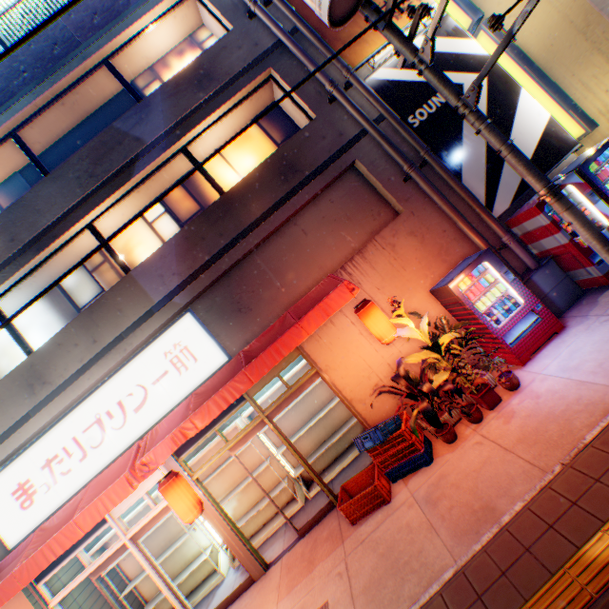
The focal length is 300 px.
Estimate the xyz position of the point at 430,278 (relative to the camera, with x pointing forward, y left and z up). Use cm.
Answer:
(673, -279, 58)

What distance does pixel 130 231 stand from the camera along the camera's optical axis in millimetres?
7902

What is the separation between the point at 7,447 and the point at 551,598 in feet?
30.4

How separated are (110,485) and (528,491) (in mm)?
6480

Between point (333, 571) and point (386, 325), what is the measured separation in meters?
4.17

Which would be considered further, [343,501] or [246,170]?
[246,170]

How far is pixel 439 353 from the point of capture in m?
5.52

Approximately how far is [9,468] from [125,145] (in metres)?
7.60

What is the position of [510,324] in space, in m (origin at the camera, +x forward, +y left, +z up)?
(5.75, -3.89, -0.39)

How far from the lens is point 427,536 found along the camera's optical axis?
13.6ft

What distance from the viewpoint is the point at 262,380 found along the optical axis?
672 centimetres

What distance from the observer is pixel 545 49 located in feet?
28.0

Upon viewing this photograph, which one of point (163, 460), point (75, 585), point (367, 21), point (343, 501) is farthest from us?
point (75, 585)

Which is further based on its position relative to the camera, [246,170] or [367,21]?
[246,170]

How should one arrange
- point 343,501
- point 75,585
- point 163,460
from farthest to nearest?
1. point 75,585
2. point 343,501
3. point 163,460

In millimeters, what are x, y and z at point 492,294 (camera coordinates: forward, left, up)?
(5938, -3665, 195)

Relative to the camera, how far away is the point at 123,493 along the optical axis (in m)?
5.41

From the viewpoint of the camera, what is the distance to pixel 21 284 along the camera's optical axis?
711 centimetres

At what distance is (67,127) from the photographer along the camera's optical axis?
8.05 metres

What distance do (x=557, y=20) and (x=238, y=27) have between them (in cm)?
825

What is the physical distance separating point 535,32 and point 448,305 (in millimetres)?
8581

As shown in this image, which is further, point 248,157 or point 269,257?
point 248,157

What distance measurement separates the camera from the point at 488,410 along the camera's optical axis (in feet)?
17.7
